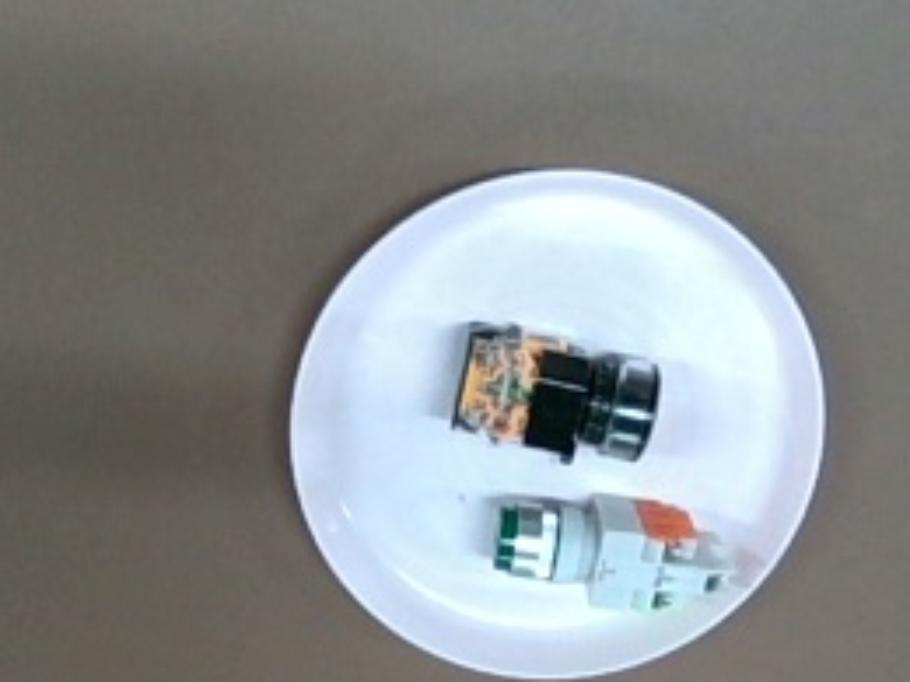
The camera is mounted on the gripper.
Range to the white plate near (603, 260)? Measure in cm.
45.7

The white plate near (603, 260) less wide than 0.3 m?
Yes

